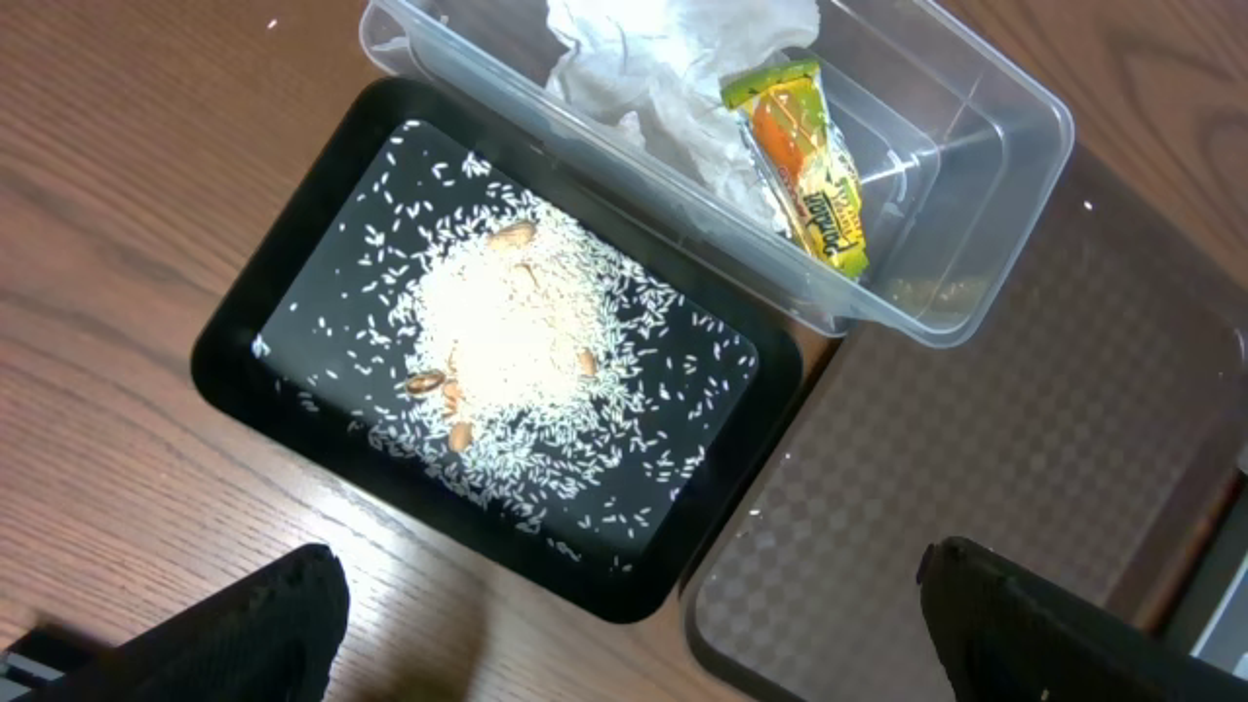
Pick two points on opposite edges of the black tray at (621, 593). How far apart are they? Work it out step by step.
Physical span ≈ 29.6 cm
Edge pixels: (281, 215), (738, 495)
Span in the image = √((738 - 281)² + (495 - 215)²) = 536 px
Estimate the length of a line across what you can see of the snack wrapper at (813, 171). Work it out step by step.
Physical span ≈ 4.8 cm
Edge pixels: (770, 186), (851, 158)
Span in the image = √((851 - 770)² + (186 - 158)²) = 86 px
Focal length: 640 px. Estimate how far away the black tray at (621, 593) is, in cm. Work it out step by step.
Depth = focal length × physical span / span in the image = 640 × 29.6 / 536 = 35.3 cm
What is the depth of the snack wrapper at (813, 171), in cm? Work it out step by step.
Depth = focal length × physical span / span in the image = 640 × 4.8 / 86 = 35.7 cm
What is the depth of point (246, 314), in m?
0.33
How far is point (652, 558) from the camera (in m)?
0.38
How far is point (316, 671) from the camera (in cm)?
8.7
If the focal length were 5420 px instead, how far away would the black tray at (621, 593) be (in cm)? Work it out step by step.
Depth = focal length × physical span / span in the image = 5420 × 29.6 / 536 = 299.3 cm
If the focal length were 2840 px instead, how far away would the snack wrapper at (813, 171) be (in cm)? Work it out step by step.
Depth = focal length × physical span / span in the image = 2840 × 4.8 / 86 = 158.5 cm
